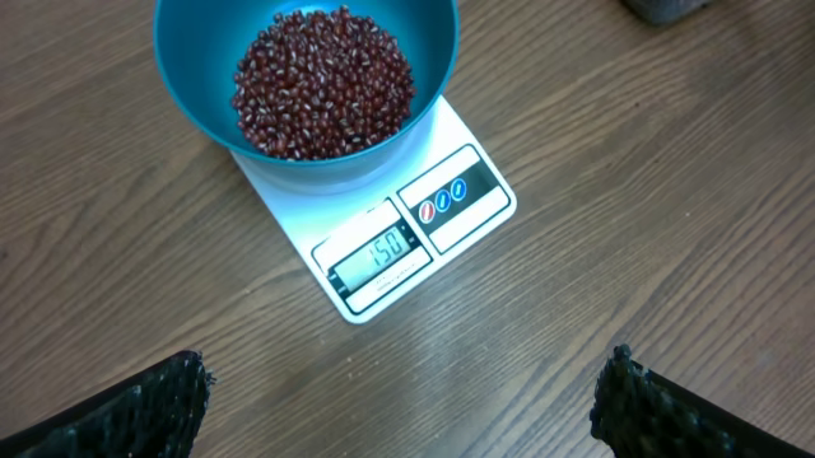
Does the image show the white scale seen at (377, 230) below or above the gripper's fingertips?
The white scale seen at (377, 230) appears above the gripper's fingertips in the image.
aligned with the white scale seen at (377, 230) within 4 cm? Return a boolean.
false
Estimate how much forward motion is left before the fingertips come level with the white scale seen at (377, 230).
About 19.2 cm, forward only.
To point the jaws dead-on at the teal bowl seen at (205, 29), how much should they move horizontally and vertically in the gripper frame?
The sideways and vertical offset from the gripper's axis to the teal bowl seen at (205, 29) is 12.8 cm to the left and 7.2 cm up.
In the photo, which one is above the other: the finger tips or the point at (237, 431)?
The finger tips appear above the point at (237, 431) in the photo.
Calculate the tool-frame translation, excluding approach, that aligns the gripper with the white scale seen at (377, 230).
The gripper should go 2.2 cm to the left and 5.7 cm down.
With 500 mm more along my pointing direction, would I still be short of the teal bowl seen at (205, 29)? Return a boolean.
false
